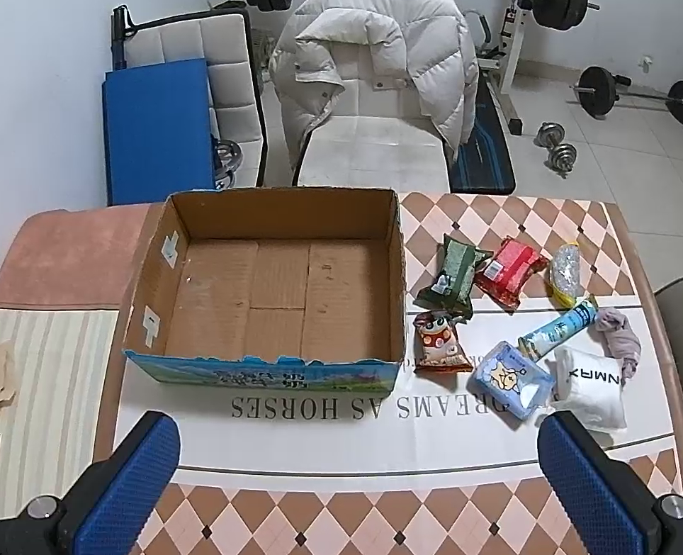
Query: Estimate the distance from the camera to the cardboard box at pixel x=278, y=295.
A) 102.1 cm
B) 167.3 cm
C) 62.3 cm
Result: C
Query: What's the range from the camera to the table at pixel x=356, y=536?
A) 4.6 cm
B) 9.8 cm
C) 21.0 cm
D) 45.2 cm
Result: D
Query: the depth at the tablecloth at pixel x=356, y=408?
A) 17.2 cm
B) 25.2 cm
C) 54.0 cm
D) 36.9 cm
Result: C
Query: Give me the range from the camera to point x=635, y=214.
A) 98.0 cm
B) 162.2 cm
Result: B
Query: Which of these two is further from the camera: point x=25, y=292, point x=643, y=44?
A) point x=643, y=44
B) point x=25, y=292
Result: A
